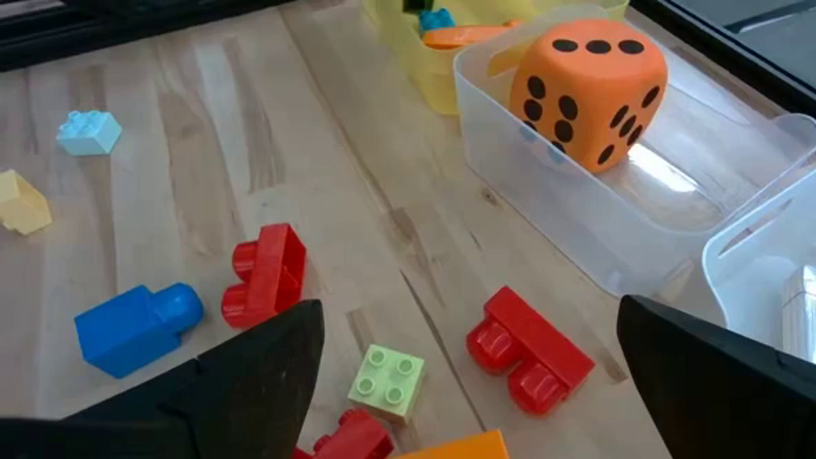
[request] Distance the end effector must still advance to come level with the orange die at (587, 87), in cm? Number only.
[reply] 19.8
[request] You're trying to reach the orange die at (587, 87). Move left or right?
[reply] right
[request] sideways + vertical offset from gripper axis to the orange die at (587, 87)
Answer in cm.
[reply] right by 8.1 / up by 5.1
